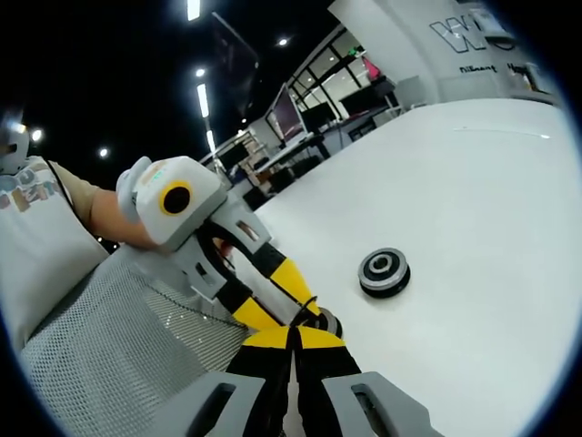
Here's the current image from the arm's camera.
Q1. Tell me the distance from the viewpoint to the spot at pixel 386,335. Measure in cm.
A1. 10.8

Q2. Please tell me the depth of the spot at pixel 368,96 as seen from the camera. Measure in cm.
A2. 201.0

Q3. Let me know the depth of the spot at pixel 207,74. Measure in cm.
A3. 177.1

Q4. What's nearer the camera in this picture, the spot at pixel 336,368 or the spot at pixel 435,292?
A4. spot at pixel 336,368

Q5. please estimate depth for the spot at pixel 386,326
Measure in cm.
A5. 11.4

Q6. So how far away from us is the spot at pixel 403,274 in this picture, in cm?
A6. 12.4

Q7. What's the length of the vector from the spot at pixel 207,74 to the spot at pixel 386,335, in cm?
A7. 299.9

